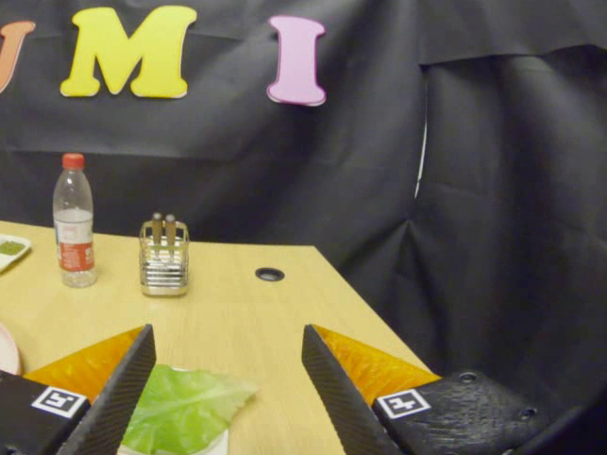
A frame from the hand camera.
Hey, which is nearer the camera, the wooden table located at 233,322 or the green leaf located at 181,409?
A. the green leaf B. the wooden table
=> A
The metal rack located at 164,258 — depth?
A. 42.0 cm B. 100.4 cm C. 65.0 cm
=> A
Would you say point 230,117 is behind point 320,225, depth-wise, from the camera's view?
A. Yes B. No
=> B
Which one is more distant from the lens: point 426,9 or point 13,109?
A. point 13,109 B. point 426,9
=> B
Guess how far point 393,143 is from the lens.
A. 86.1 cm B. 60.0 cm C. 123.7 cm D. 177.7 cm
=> A
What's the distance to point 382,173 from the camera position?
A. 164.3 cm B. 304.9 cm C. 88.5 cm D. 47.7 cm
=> C
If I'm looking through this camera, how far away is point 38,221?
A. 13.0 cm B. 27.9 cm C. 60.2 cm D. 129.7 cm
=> C
